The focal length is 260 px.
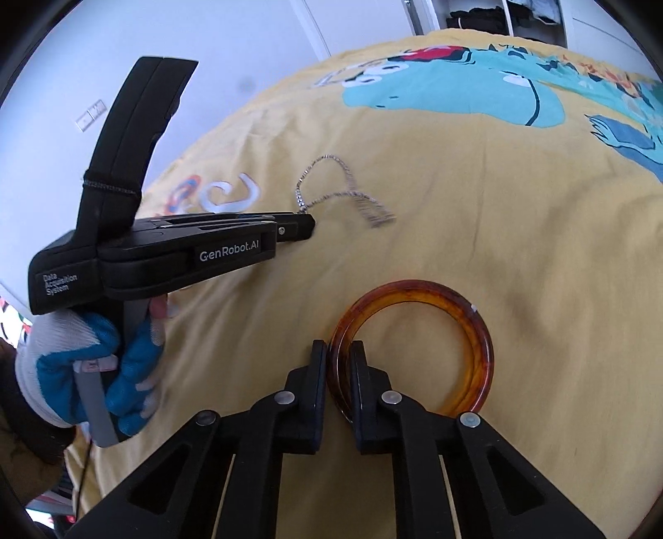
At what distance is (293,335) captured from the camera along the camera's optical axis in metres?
0.138

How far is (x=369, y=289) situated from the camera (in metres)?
0.135

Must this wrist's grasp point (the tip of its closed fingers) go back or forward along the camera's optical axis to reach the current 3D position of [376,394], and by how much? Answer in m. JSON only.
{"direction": "back", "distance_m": 0.047}

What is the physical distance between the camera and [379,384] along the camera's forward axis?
0.290ft

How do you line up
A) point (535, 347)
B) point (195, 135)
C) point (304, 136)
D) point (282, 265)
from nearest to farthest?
point (535, 347) → point (282, 265) → point (304, 136) → point (195, 135)

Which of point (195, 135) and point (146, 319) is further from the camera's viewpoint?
point (195, 135)

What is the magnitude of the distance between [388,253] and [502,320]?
73mm

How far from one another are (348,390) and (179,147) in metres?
1.585

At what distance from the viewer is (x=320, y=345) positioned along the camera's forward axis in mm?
111

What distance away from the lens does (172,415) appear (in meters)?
0.132

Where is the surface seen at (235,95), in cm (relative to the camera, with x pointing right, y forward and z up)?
(-66.3, 124.1, 122.9)

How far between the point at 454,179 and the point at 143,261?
0.581 ft

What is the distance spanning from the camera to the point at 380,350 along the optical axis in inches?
4.52

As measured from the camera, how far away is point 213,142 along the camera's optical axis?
1.410ft

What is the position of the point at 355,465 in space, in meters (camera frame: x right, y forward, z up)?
(0.008, 0.091, -0.079)

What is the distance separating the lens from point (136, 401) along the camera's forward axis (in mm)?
104

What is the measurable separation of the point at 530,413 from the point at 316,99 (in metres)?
0.461

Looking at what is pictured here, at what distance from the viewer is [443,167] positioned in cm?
15.9

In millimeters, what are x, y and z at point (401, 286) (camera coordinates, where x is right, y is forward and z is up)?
(31, 120, -1)

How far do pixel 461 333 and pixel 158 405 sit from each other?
0.666 feet

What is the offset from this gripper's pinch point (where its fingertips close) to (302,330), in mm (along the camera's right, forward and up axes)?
(-20, 8, 11)

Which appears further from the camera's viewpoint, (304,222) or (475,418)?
(304,222)

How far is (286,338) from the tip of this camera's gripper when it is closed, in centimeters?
3.1

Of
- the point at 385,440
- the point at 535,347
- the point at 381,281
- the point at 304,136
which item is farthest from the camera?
the point at 304,136

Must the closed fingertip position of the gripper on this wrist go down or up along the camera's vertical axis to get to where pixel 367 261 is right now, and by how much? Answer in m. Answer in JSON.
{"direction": "up", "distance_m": 0.049}

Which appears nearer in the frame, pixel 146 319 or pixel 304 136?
pixel 146 319

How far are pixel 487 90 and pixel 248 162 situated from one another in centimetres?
31.9
